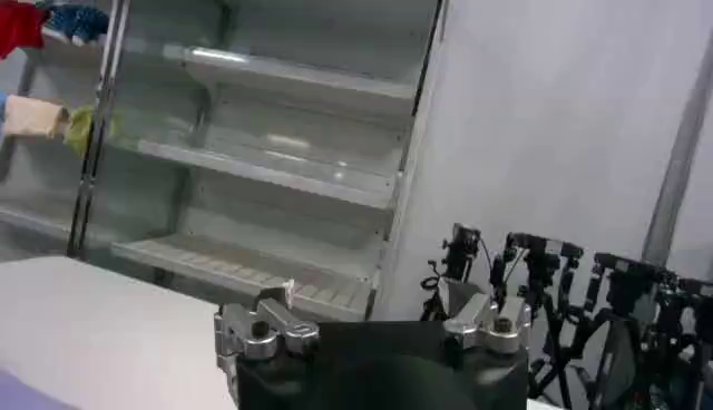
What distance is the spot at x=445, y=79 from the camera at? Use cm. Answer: Around 161.1 centimetres.
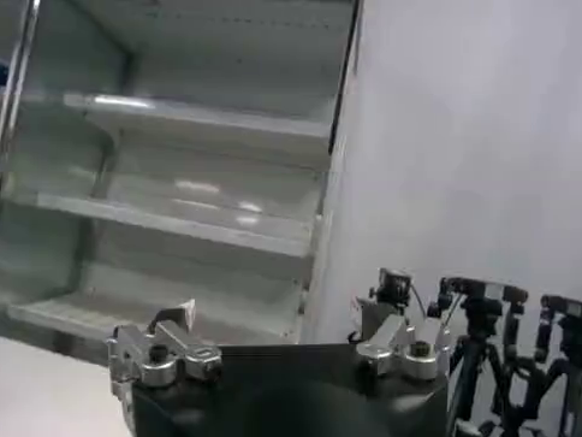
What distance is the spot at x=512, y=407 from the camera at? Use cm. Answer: Around 121.2 centimetres.
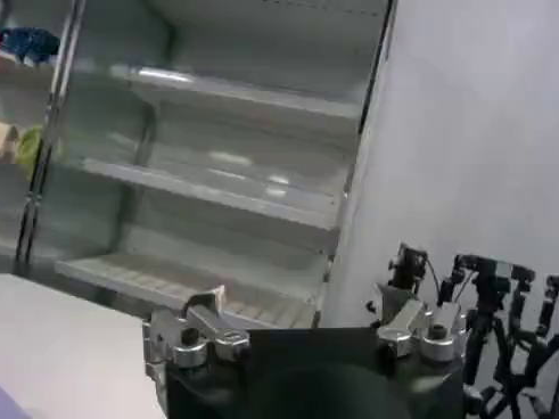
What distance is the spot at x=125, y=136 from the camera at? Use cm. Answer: Around 154.9 centimetres.
